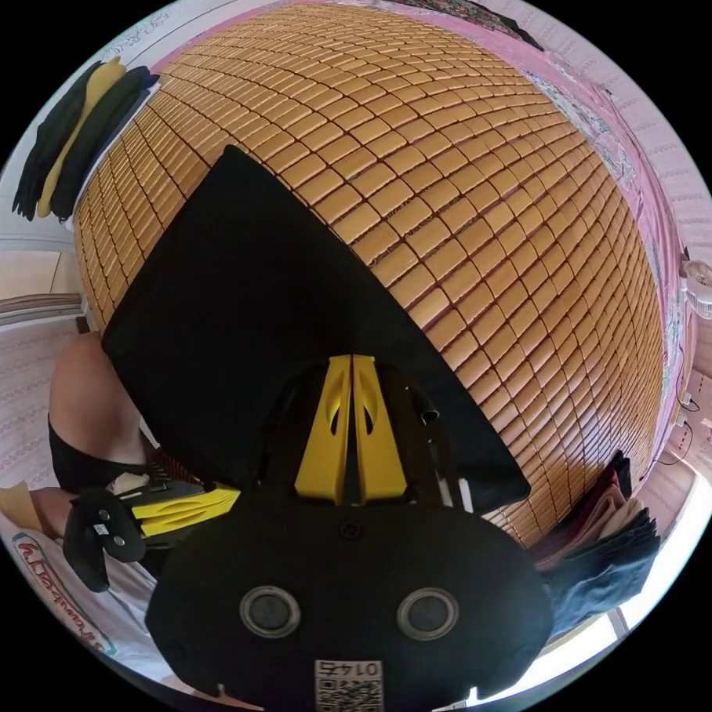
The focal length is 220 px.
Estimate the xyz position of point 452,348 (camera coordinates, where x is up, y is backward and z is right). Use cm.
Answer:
(0.6, -17.9, 8.3)

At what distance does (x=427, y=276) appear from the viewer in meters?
0.167

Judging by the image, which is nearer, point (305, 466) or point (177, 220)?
point (305, 466)

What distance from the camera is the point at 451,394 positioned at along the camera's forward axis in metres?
0.182

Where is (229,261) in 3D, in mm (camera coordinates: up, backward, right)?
(78, -153, -103)

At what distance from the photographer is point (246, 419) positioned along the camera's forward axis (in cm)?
17.7

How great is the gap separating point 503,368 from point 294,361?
19.1 cm

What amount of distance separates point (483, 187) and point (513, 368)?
17.8 cm

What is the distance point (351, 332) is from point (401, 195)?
12.3 centimetres

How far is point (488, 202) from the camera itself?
0.154 m

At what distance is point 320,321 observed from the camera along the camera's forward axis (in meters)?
0.166

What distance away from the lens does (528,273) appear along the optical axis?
16.9 centimetres

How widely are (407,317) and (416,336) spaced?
1.7 centimetres

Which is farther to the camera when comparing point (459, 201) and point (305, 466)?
point (459, 201)

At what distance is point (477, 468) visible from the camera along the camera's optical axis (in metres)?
0.196

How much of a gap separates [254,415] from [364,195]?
8.22 inches

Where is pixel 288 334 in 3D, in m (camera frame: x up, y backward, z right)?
(0.017, -0.166, -0.052)

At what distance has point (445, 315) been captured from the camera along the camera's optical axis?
17.4 cm

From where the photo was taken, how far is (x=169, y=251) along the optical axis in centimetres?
14.6

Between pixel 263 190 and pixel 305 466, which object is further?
pixel 263 190

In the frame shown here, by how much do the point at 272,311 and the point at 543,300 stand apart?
0.850 ft
